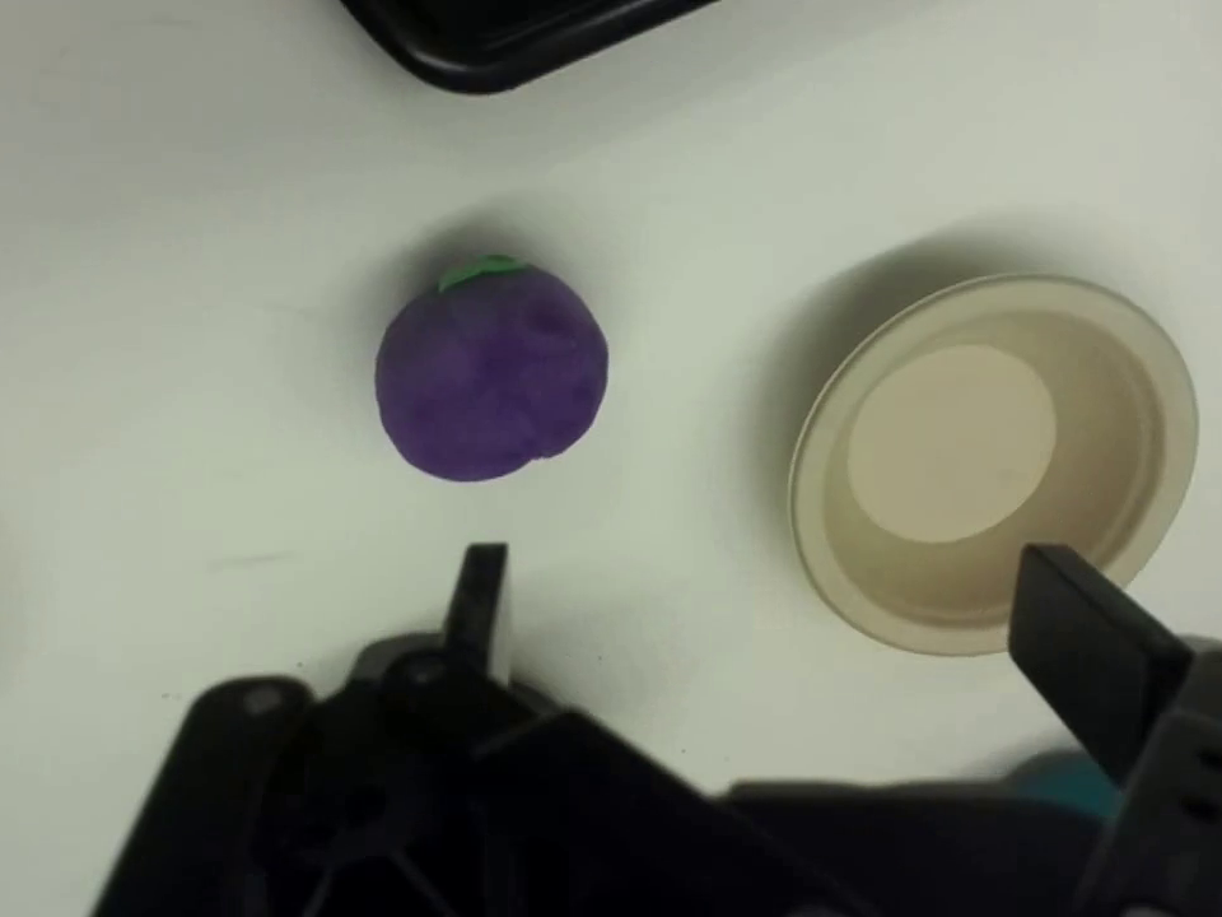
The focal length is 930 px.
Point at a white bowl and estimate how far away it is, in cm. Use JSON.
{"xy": [1002, 428], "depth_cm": 38.6}
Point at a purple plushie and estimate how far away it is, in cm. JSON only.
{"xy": [493, 358], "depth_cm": 29.2}
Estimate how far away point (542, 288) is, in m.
0.30
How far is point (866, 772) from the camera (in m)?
0.46
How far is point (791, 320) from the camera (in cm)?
36.3
